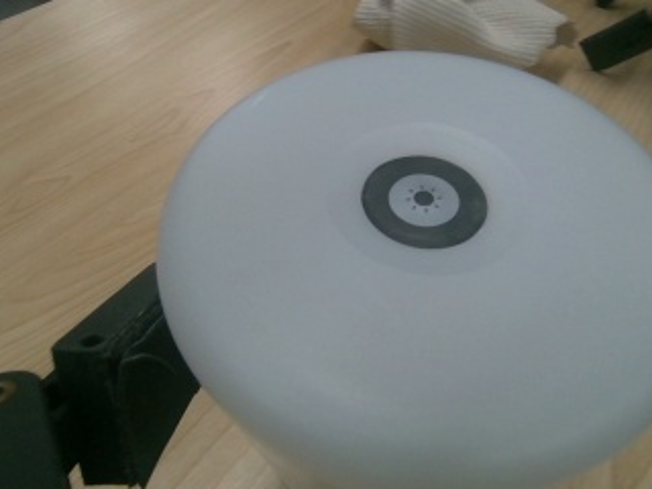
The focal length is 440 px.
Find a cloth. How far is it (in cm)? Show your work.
Location: (502, 31)
Edge pixels: (363, 33), (557, 33)
Span in pixels = 557 − 363 = 194 px
Physical span ≈ 11.7 cm
Depth = focal length × physical span ÷ span in pixels = 440 × 11.7 ÷ 194 = 26.5 cm
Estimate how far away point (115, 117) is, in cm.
26.1
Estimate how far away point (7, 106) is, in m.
0.264
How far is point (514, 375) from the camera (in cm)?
5.1
